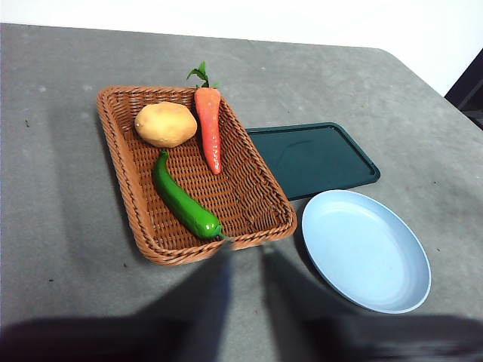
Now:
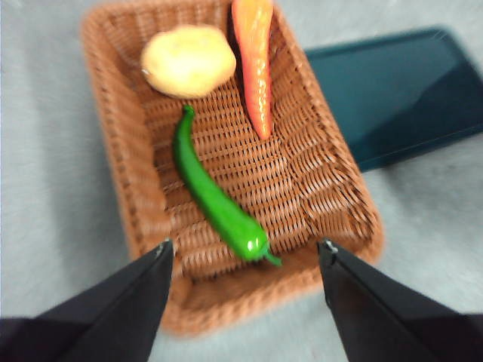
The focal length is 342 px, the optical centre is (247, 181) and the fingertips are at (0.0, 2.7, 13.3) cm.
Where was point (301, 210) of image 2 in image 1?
[243, 218]
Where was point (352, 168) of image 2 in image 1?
[274, 182]
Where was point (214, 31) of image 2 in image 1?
[183, 106]
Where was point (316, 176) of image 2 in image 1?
[252, 193]
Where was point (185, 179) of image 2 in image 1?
[161, 192]
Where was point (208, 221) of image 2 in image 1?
[177, 219]
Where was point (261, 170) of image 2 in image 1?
[214, 192]
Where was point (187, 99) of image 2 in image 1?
[163, 148]
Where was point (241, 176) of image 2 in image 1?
[200, 195]
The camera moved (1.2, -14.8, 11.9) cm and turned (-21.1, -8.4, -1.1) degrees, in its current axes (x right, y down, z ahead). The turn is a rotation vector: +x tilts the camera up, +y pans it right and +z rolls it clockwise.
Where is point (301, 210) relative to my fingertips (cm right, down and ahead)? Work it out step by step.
Match in image 1: (243, 218)
Lens distortion: small
Without the rotation = (243, 218) rotated by (21.1, 8.4, 1.1) degrees = (295, 90)
Shift in y = 90 - 210 = -120 px
Pixels from centre = 90 - 181 = -91 px
Depth = (focal length × move down - pixels from centre × move ahead) / shift = (342 × (-14.8) - (-91) × 11.9) / (-120) = (-5061.6 - (-1082.9)) / (-120) = -3978.7 / (-120) = 33.2 cm
Right of the camera = (x - centre x) × depth / focal length = (301 - 247) × 33.2 / 342 = 5.2 cm
Down from the camera = (y - centre y) × depth / focal length = (210 - 181) × 33.2 / 342 = 2.8 cm
From the fingertips = (right, down, depth) - fingertips = (5.2, 2.8, 33.2) - (0.0, 2.7, 13.3) = (5.2, 0.1, 19.9) cm
Between the fingers? no
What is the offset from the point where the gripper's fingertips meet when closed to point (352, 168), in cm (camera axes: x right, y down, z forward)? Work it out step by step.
Match in image 1: (274, 182)
Lens distortion: small
Without the rotation = (274, 182) rotated by (21.1, 8.4, 1.1) degrees = (331, 49)
Shift in y = 49 - 168 = -119 px
Pixels from centre = 49 - 181 = -132 px
Depth = (focal length × move down - pixels from centre × move ahead) / shift = (342 × (-14.8) - (-132) × 11.9) / (-119) = (-5061.6 - (-1570.8)) / (-119) = -3490.8 / (-119) = 29.3 cm
Right of the camera = (x - centre x) × depth / focal length = (352 - 247) × 29.3 / 342 = 9.0 cm
Down from the camera = (y - centre y) × depth / focal length = (168 - 181) × 29.3 / 342 = -1.1 cm
From the fingertips = (right, down, depth) - fingertips = (9.0, -1.1, 29.3) - (0.0, 2.7, 13.3) = (9.0, -3.8, 16.0) cm
Between the fingers? no
